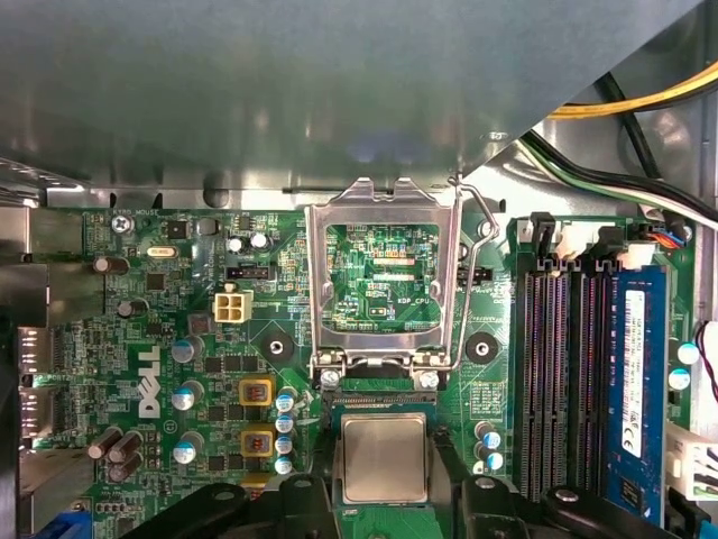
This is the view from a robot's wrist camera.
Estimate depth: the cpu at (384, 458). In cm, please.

Approximately 15.3 centimetres.

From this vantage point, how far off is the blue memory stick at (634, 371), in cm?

14.5 centimetres.

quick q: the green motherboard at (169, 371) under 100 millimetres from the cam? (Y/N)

N

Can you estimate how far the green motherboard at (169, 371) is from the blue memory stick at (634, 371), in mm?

~161 millimetres

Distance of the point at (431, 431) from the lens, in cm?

Approximately 15.5 centimetres.

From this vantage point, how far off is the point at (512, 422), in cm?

Approximately 16.5 centimetres.

